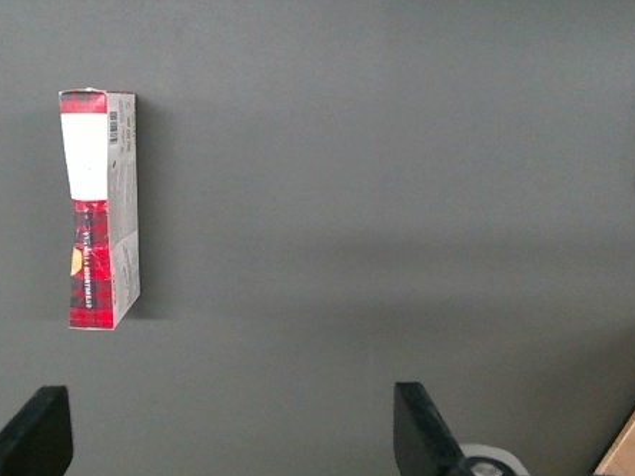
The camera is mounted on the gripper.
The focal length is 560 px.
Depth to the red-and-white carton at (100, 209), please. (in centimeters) Approximately 43.9 centimeters.
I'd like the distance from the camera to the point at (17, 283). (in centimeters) Depth: 54.5 centimeters.
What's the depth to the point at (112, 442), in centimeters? Looks like 60.1 centimeters.
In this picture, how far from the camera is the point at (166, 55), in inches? The depth is 19.7 inches.
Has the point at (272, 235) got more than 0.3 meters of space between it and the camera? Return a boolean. true
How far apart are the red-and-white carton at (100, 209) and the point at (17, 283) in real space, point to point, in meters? I'd say 0.181 meters.
